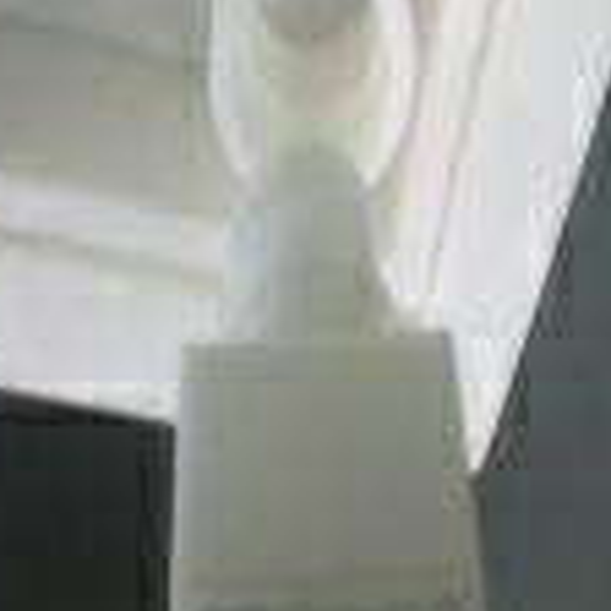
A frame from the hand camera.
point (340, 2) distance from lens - 16.2 cm
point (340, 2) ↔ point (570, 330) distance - 7.8 cm
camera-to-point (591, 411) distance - 21.5 cm
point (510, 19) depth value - 13.8 cm
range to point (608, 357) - 20.8 cm
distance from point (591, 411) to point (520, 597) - 4.3 cm
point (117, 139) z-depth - 15.7 cm
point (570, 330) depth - 20.4 cm
